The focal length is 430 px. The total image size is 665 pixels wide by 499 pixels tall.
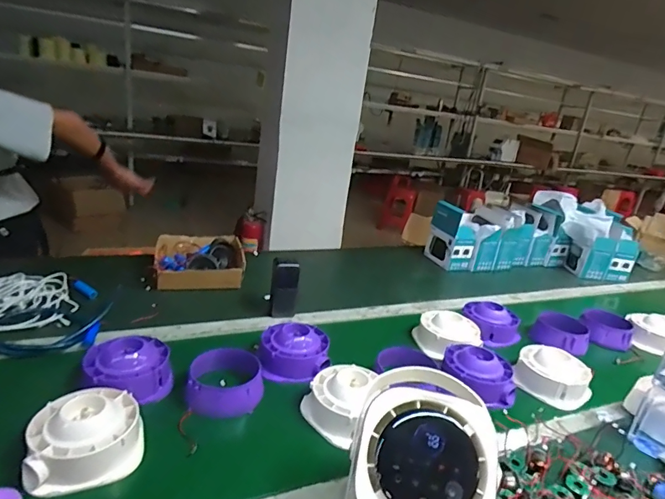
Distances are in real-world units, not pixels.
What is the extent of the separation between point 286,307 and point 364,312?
0.621ft

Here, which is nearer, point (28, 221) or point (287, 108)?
point (28, 221)

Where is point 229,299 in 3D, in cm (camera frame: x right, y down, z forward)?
(-24.6, 11.8, 102.4)

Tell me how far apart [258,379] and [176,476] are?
0.565 feet

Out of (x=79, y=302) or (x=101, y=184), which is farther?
(x=101, y=184)

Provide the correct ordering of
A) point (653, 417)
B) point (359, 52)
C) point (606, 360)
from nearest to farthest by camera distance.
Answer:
point (653, 417), point (606, 360), point (359, 52)

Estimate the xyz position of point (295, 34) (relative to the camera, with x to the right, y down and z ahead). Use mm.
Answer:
(-166, -967, 1929)

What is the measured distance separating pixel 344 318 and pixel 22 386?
0.60 m

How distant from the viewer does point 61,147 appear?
6.239 feet

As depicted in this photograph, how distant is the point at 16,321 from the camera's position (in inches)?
30.62

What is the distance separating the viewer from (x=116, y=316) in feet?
2.67

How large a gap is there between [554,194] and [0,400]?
157.6 centimetres

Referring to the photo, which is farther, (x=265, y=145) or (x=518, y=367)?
(x=265, y=145)

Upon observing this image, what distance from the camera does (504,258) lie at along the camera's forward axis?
1.38m

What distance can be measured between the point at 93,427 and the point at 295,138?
6.034 feet

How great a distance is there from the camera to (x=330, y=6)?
190.4 cm

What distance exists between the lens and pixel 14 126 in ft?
2.52

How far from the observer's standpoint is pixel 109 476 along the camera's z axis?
53.8cm

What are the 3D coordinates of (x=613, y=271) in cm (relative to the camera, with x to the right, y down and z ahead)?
(93.9, 7.5, 143.3)

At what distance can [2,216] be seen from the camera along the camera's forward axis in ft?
3.39

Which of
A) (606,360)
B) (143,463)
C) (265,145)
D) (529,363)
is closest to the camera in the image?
(143,463)

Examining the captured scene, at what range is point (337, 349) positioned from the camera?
37.92 inches

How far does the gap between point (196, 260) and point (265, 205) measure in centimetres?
137.1
